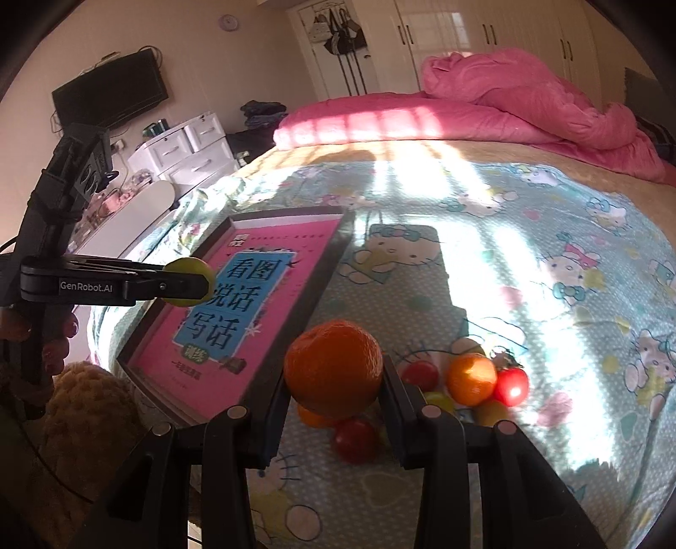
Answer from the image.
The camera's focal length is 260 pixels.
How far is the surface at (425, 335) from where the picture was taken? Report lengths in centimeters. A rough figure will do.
Depth: 21 cm.
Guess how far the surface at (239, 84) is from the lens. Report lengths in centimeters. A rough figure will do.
163 cm.
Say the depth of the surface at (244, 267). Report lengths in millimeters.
It's 337 mm away.
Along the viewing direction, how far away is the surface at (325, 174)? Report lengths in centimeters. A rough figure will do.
Close to 50 cm.
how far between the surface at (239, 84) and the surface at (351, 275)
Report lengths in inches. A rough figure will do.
Roughly 97 in.
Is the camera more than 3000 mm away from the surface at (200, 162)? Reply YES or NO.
NO
